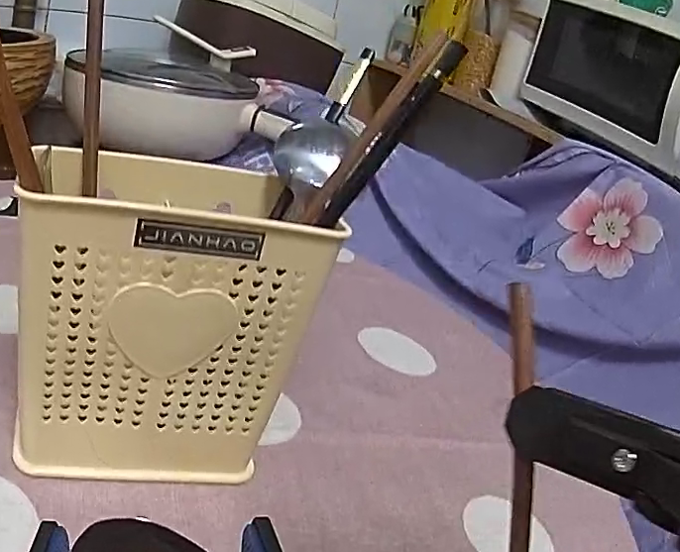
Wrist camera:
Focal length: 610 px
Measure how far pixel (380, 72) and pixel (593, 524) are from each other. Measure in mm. 1157 millimetres
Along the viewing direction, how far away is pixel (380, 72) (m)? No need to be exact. 1.36 metres
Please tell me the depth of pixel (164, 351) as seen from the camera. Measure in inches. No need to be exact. 10 inches
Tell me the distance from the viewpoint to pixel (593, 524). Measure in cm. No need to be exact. 40 centimetres
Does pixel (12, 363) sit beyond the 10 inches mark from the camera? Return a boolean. true
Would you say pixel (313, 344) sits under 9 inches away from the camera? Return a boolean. false
